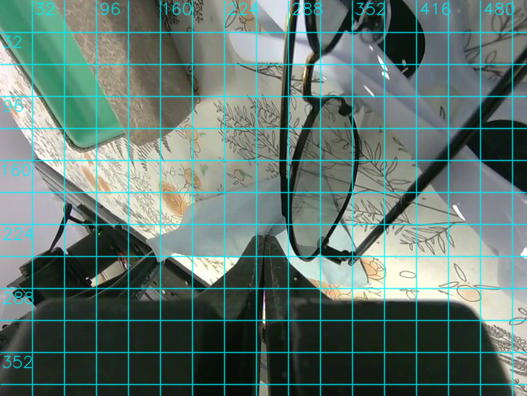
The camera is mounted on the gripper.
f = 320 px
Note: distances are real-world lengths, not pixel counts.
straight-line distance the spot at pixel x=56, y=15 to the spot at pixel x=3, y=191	657 millimeters
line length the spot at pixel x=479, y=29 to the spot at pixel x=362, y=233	96 millimeters
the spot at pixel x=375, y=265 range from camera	165 millimeters
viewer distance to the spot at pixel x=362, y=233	158 millimeters
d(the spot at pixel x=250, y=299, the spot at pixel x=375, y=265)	107 millimeters
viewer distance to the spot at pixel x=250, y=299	76 millimeters
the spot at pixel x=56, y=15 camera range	173 millimeters
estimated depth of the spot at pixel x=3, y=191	661 millimeters
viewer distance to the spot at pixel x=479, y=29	86 millimeters
